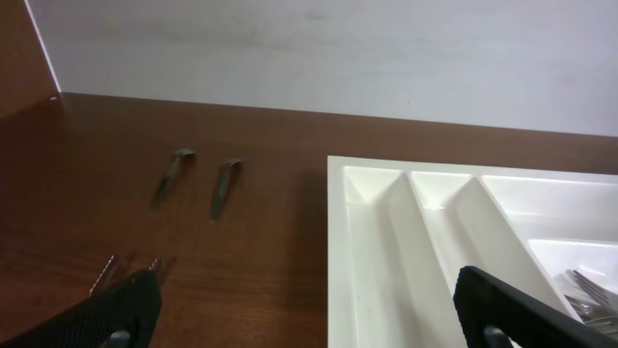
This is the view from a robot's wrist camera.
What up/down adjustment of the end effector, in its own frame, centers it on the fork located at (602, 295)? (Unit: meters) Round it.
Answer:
Go 0.15 meters down.
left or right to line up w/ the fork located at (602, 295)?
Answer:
It's right for the fork located at (602, 295).
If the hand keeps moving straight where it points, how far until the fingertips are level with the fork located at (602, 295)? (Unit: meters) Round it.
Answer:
0.14 meters.
